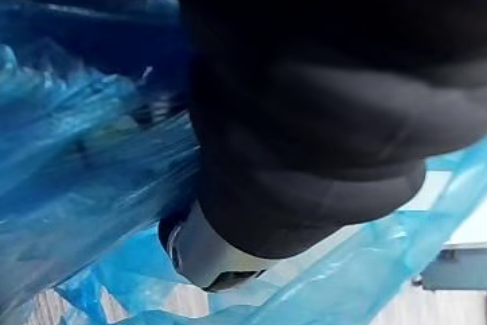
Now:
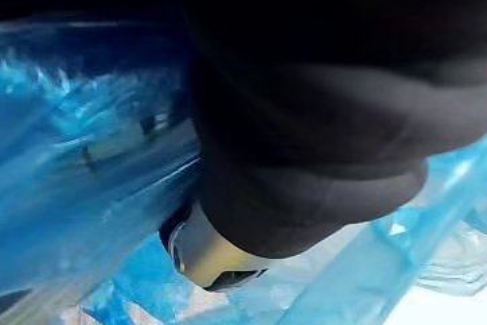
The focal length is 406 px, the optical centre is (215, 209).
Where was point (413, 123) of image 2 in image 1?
on the gripper
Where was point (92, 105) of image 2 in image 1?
moved
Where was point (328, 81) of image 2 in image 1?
on the gripper
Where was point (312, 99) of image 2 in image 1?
on the gripper
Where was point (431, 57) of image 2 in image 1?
on the gripper
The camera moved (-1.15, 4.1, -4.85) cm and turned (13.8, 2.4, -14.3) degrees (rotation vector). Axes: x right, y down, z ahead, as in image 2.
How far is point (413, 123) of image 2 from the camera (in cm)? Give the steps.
In image 1: it moves with the camera, so can't triangulate
Depth ≈ 6.6 cm
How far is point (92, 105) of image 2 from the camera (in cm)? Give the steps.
In image 1: it moved, so can't triangulate
Depth ≈ 7.5 cm
